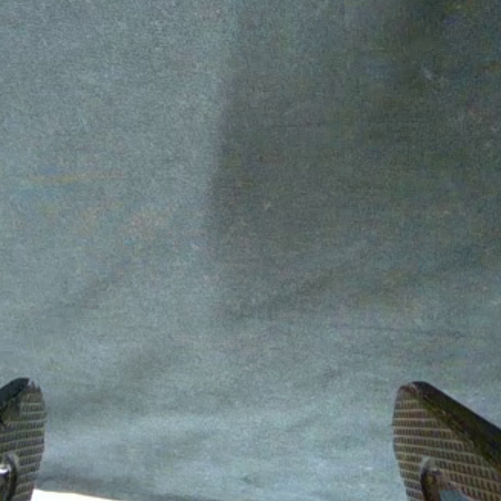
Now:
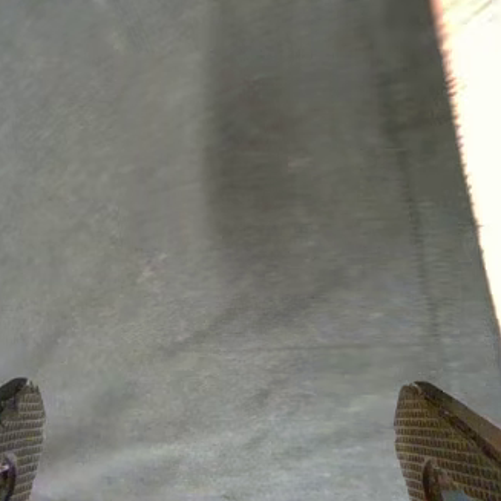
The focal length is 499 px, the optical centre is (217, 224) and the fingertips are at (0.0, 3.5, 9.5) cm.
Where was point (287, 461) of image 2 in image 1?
[330, 450]
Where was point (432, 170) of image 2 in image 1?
out of view
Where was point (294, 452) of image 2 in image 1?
[341, 441]
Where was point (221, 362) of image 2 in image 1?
[294, 334]
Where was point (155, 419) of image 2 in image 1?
[197, 387]
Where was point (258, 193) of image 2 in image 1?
[403, 147]
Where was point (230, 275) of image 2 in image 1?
[338, 237]
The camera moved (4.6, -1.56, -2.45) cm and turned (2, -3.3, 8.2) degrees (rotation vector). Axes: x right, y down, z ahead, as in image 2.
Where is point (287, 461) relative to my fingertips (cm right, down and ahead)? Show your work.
In image 1: (330, 450)
Lens distortion: small
With the camera's turn undone = (330, 450) rotated by (-2, 3.3, -8.2) degrees = (396, 454)
Parallax in x = 396 − 287 = 109 px
Pixels from centre = 396 − 217 = 179 px
Depth = (focal length × move right − pixels from centre × move ahead) ÷ parallax = (499 × 4.6 − 179 × (-2.45)) ÷ 109 = (2295.4 − (-438.55)) ÷ 109 = 2733.95 ÷ 109 = 25.1 cm
Right of the camera = (x − centre x) × depth ÷ focal length = (287 − 217) × 25.1 ÷ 499 = 3.5 cm
Down from the camera = (y − centre y) × depth ÷ focal length = (461 − 224) × 25.1 ÷ 499 = 11.9 cm
From the fingertips = (right, down, depth) − fingertips = (3.5, 11.9, 25.1) − (0.0, 3.5, 9.5) = (3.5, 8.4, 15.6) cm
Would the fingertips close on that exact spot? no
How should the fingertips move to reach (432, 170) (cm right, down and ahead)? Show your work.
In image 1: out of view, so can't triangulate
Estimated depth ≈ 14.7 cm
Right of the camera = (x − centre x) × depth ÷ focal length = (432 − 217) × 14.7 ÷ 499 = 6.3 cm
Down from the camera = (y − centre y) × depth ÷ focal length = (170 − 224) × 14.7 ÷ 499 = -1.6 cm
From the fingertips = (right, down, depth) − fingertips = (6.3, -1.6, 14.7) − (0.0, 3.5, 9.5) = (6.3, -5.1, 5.2) cm
Would the fingertips close on that exact spot? no
